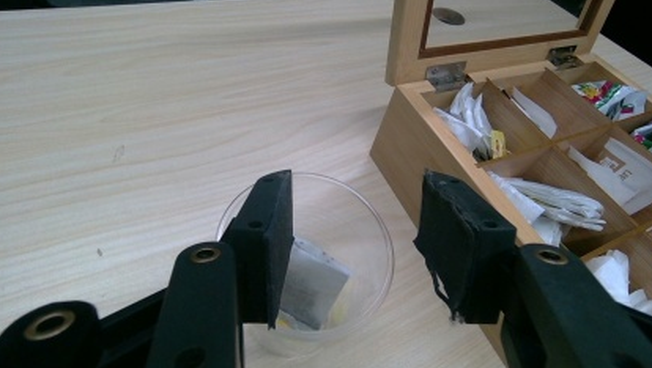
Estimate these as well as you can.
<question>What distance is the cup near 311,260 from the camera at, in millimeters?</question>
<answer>168 millimeters</answer>
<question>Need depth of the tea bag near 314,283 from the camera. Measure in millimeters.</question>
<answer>174 millimeters</answer>
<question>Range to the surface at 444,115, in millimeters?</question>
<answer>229 millimeters</answer>
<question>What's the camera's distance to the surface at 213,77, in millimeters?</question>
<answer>327 millimeters</answer>
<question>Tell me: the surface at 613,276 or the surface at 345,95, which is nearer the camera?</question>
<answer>The surface at 613,276</answer>
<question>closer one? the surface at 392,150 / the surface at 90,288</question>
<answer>The surface at 90,288</answer>
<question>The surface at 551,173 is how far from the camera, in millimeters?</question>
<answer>230 millimeters</answer>
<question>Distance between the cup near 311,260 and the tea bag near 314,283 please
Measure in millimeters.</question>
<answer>15 millimeters</answer>
